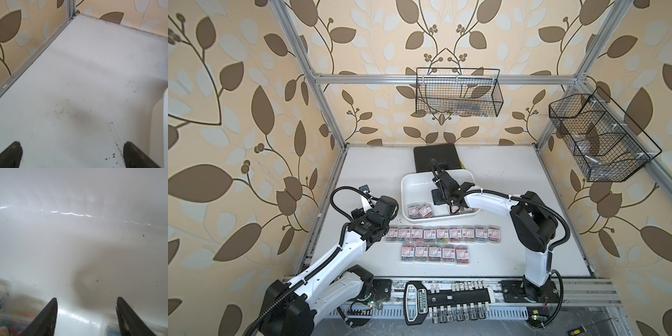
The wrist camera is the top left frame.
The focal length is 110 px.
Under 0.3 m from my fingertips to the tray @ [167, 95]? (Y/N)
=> Y
